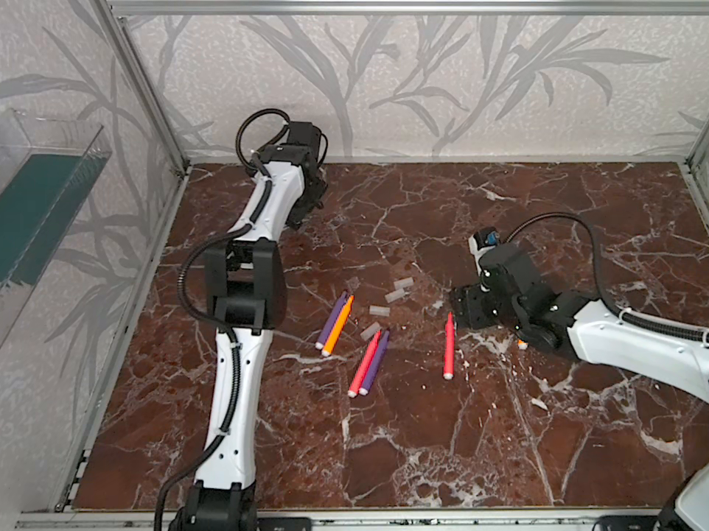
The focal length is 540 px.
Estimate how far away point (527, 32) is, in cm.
104.3
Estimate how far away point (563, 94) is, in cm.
115.3
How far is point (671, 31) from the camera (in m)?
1.043
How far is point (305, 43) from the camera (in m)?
1.055
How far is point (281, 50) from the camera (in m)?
1.062
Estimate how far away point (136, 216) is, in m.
1.119
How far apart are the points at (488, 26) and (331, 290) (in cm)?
58.3
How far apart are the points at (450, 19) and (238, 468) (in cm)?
81.5
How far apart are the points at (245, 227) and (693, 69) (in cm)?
93.4
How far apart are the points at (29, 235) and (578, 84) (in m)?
0.982
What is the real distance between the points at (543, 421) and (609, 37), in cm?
71.8
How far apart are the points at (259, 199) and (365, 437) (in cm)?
40.7
